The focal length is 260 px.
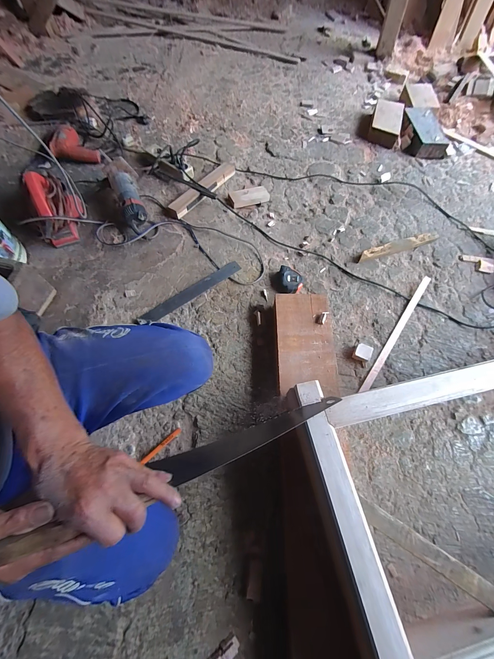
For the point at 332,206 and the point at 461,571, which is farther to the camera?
the point at 332,206

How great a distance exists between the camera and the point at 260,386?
690 mm

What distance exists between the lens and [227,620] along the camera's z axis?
1.590 feet

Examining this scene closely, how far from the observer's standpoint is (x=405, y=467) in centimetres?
60.3

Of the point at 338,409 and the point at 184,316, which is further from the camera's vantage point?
the point at 184,316

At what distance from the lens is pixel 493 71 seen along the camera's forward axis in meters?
1.28

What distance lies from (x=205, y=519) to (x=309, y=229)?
36.18 inches

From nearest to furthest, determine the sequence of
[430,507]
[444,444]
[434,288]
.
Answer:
[430,507] < [444,444] < [434,288]

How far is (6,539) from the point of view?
0.26 meters

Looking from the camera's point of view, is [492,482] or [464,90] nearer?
[492,482]

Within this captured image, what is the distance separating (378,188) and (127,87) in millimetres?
1214

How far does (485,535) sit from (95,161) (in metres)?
1.59

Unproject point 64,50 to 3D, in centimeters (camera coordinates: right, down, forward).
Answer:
(-89.3, -136.2, 134.4)

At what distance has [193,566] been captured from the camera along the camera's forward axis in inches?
20.51

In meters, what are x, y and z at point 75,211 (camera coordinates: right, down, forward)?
(-0.549, -0.375, 0.863)

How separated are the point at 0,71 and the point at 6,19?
28.5cm

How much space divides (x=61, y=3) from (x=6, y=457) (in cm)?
211.0

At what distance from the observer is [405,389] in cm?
51.6

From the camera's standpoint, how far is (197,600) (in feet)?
1.63

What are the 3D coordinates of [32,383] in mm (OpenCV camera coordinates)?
(-260, 66, 320)

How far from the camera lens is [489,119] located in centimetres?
121.3

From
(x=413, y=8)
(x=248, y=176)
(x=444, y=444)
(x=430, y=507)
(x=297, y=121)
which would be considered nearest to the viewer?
(x=430, y=507)

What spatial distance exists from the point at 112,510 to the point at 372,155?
140.9 centimetres
